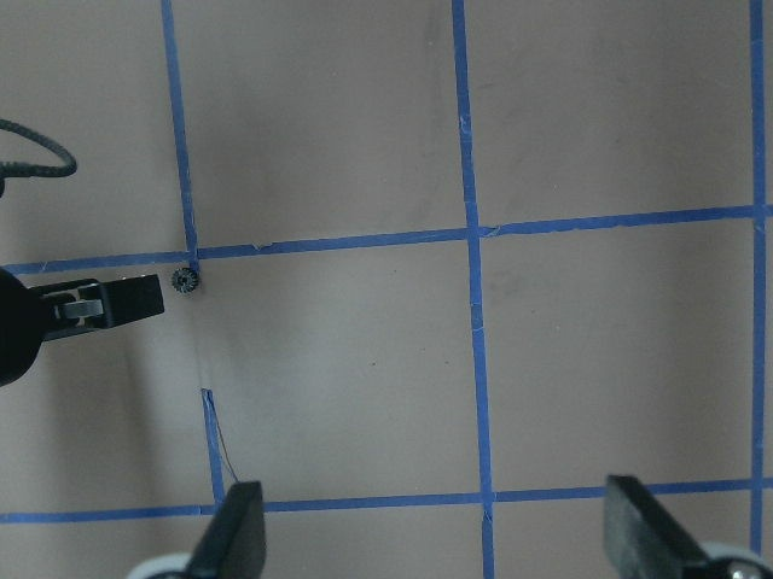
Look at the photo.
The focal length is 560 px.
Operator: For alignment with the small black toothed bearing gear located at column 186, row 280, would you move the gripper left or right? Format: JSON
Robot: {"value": "left"}
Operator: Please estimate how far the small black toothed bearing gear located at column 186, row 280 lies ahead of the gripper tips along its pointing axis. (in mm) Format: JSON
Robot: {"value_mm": 340}
